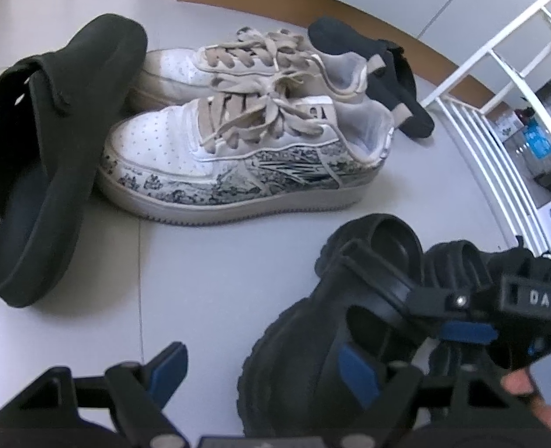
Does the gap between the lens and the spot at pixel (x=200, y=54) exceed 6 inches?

yes

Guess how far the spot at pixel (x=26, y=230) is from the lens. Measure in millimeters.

174 millimeters

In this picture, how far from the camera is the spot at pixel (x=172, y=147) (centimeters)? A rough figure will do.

23 centimeters

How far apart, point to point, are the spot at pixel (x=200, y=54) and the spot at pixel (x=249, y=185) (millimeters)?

153 millimeters

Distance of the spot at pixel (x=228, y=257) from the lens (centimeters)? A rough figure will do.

26 centimeters

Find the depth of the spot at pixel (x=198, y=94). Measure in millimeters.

280 millimeters

